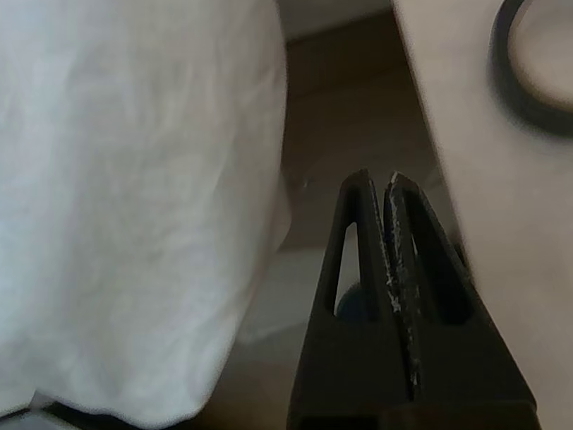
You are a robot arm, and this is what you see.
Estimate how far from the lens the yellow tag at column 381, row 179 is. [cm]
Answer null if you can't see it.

null

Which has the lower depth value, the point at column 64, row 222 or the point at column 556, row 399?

point at column 556, row 399

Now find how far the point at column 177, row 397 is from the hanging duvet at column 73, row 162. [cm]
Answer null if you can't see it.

12.4

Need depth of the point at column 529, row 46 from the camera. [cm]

15.7

